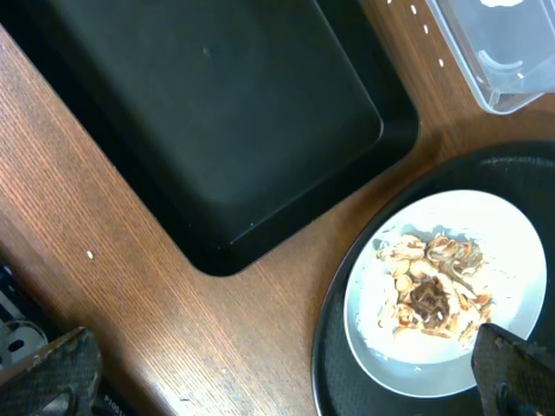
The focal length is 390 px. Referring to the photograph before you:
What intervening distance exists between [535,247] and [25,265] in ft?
1.344

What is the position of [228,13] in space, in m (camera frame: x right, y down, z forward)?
(-0.034, -0.137, 0.273)

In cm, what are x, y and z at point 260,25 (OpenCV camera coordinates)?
(-1.2, -13.1, 27.8)

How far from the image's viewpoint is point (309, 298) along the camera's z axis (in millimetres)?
326

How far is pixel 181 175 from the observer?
0.949 feet

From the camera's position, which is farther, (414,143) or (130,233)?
(130,233)

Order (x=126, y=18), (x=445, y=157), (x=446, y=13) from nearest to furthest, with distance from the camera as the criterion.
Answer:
(x=126, y=18)
(x=446, y=13)
(x=445, y=157)

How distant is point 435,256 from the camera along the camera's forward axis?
0.318 meters

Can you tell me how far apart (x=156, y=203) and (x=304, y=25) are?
16.9cm

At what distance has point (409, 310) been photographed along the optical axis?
1.060ft

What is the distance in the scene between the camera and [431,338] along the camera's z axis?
0.341 metres

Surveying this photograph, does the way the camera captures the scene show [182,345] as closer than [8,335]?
No

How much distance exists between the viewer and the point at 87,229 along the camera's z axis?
28.8cm

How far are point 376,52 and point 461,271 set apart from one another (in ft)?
0.638

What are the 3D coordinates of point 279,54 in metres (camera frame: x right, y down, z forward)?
(0.002, -0.113, 0.283)

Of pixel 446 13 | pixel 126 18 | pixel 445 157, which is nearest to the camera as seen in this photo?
pixel 126 18

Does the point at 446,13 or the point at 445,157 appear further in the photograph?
the point at 445,157

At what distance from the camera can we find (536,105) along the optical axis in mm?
324

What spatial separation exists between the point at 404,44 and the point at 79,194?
0.270 m

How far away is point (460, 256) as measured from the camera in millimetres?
324

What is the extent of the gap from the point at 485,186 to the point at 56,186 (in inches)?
13.39

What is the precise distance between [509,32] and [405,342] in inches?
10.18

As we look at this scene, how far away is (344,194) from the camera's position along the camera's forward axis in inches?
11.25
